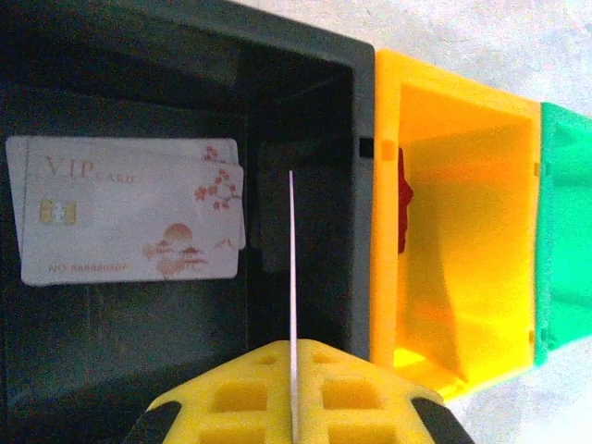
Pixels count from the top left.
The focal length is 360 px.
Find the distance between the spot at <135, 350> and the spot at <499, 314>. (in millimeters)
Approximately 188mm.
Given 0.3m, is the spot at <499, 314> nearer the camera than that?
Yes.
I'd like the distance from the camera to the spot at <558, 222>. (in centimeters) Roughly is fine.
Approximately 28cm.
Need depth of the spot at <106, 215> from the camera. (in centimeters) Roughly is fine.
Approximately 14cm.
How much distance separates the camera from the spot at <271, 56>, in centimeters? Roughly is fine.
Approximately 11cm.
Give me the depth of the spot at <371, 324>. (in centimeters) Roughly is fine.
Approximately 13cm.
